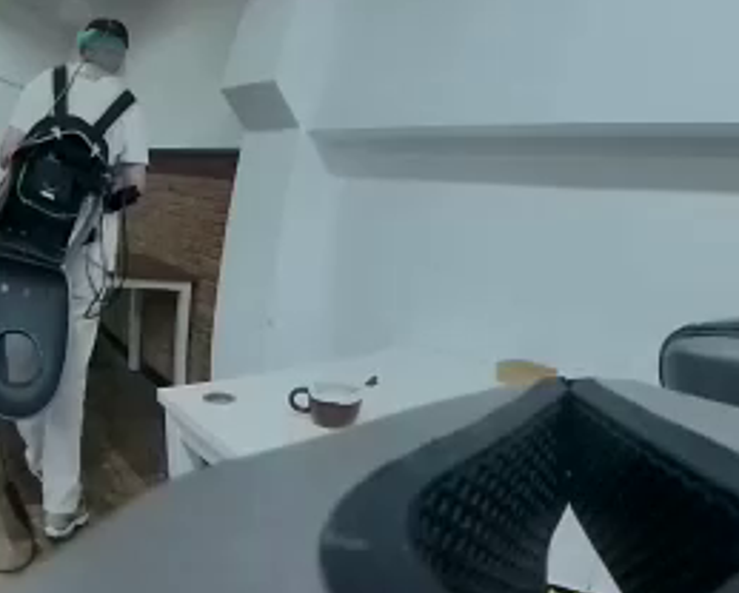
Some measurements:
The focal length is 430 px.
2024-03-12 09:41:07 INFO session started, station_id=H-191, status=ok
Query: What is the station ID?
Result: The station ID is H-191.
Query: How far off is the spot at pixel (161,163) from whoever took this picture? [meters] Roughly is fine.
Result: 3.0 meters
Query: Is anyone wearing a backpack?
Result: Yes, the person on the left is wearing a black one.
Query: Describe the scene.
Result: A white table stands against a pale wall, with a dark mug and a yellowish object on it. On the left, a person in light clothes and a dark cap wears a black backpack with cables. Dark gripper parts with a textured inner surface fill the lower right.
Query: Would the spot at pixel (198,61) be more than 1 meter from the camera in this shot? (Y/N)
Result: Y
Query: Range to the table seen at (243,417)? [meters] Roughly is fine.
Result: 0.9 meters
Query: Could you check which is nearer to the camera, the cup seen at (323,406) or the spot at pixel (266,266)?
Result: the cup seen at (323,406)
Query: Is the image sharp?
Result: No, it looks soft and low in resolution.
